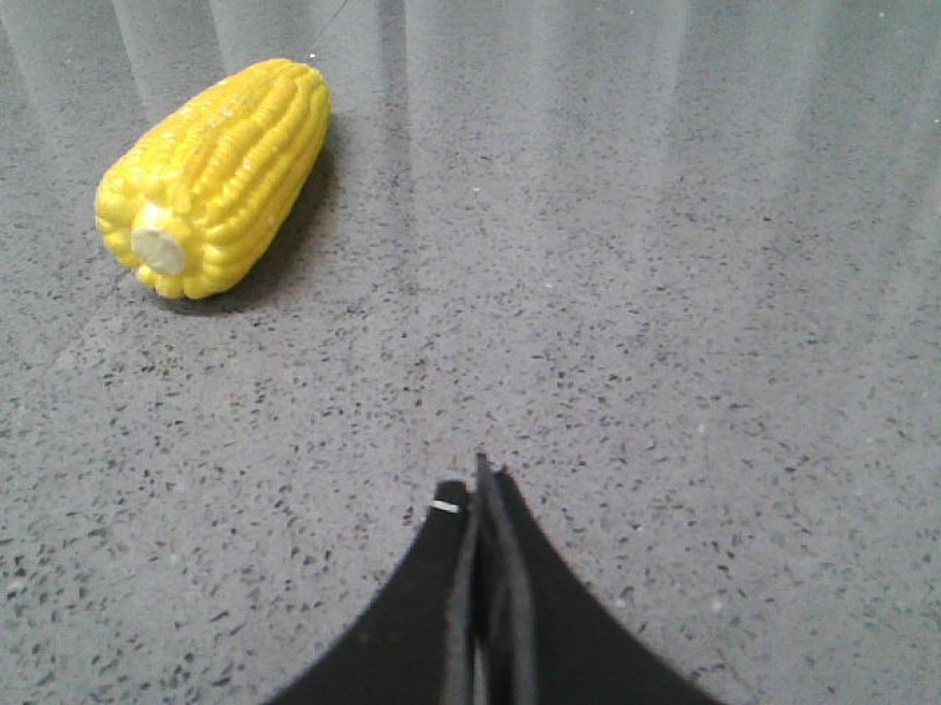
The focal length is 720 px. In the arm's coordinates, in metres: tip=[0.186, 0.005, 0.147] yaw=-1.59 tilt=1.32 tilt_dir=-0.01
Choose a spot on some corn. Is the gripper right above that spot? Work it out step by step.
Corn: at (218, 174)
Spot straight below the gripper: (492, 679)
Gap right in the picture ~ -0.081 m
Gap up in the picture ~ 0.135 m
Picture right, in the arm's axes = (cos(yaw), sin(yaw)) = (cos(-1.59), sin(-1.59)) = (-0.019, -1.000)
Picture up, in the arm's axes = (-sin(yaw), cos(yaw)) = (1.000, -0.019)
Move = gap right * picture right + gap up * picture up = -0.081 * (-0.019, -1.000) + 0.135 * (1.000, -0.019) = (0.137, 0.078) m
Goal = tip + move = (0.186, 0.005) + (0.137, 0.078) = (0.323, 0.083) m
Distance to move = sqrt(0.137**2 + 0.078**2) = 0.158 m
Lined up (within 0.02 m)? 0.158 >= 0.02, so no
